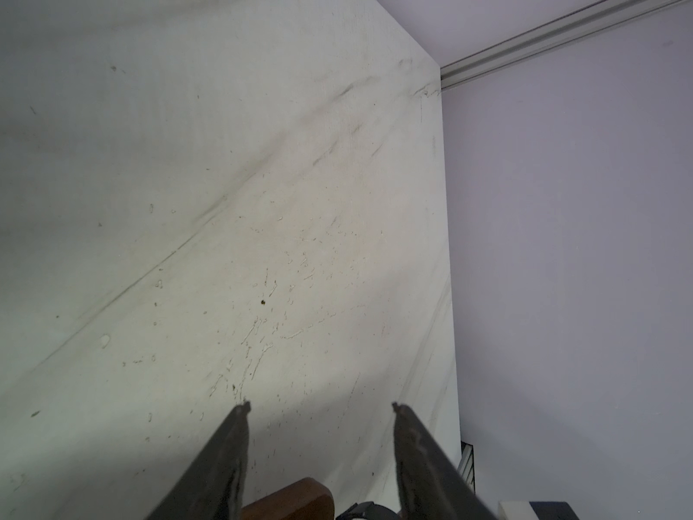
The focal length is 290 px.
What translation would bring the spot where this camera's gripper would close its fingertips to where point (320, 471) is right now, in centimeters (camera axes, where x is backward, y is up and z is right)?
(-16.2, -12.5, -1.7)

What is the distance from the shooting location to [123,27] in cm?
13.7

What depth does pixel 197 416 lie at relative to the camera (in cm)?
16.7

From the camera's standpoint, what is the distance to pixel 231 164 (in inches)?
7.34

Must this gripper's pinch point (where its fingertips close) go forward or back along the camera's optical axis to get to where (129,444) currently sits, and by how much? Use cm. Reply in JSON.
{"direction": "forward", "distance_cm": 4.3}

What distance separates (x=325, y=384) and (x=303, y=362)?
3.8 cm

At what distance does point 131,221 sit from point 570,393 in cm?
69.3

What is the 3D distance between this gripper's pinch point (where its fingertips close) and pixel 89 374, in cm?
11.5

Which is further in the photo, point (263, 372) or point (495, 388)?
point (495, 388)

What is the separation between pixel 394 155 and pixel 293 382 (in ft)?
0.932

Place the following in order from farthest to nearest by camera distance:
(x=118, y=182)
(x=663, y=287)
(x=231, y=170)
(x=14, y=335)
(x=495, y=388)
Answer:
(x=495, y=388), (x=663, y=287), (x=231, y=170), (x=118, y=182), (x=14, y=335)

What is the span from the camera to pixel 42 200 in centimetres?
11.3

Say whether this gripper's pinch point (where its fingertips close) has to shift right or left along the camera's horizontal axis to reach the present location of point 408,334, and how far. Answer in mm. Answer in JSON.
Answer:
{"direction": "right", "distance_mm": 90}

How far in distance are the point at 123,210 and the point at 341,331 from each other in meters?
0.202

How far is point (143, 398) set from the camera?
0.144 m

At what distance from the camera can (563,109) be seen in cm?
50.2

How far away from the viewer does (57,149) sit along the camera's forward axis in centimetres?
11.7

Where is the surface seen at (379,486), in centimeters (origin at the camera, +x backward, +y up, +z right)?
(-34.0, -24.2, 3.6)

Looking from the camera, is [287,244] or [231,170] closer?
[231,170]

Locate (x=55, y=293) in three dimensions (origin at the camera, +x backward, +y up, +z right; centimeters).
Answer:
(-11.6, -1.3, -12.5)

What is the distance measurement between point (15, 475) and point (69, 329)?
0.177 ft

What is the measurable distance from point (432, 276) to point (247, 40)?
0.398 meters

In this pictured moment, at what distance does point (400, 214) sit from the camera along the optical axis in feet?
1.292

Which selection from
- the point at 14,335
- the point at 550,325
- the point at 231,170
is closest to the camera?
the point at 14,335

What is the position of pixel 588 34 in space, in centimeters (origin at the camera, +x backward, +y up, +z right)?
(-46.7, 32.1, 36.6)

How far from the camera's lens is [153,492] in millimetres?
147

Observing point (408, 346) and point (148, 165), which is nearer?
point (148, 165)
